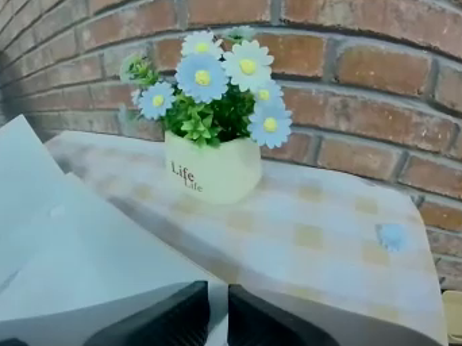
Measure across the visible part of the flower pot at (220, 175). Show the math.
True size: about 11.5 cm
Opposite edges: (166, 165), (259, 173)
Size in the image = sqrt((259 - 166)^2 + (173 - 165)^2) = 93 px
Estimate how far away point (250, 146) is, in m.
0.226
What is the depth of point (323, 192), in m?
0.247
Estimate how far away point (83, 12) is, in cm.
26.0
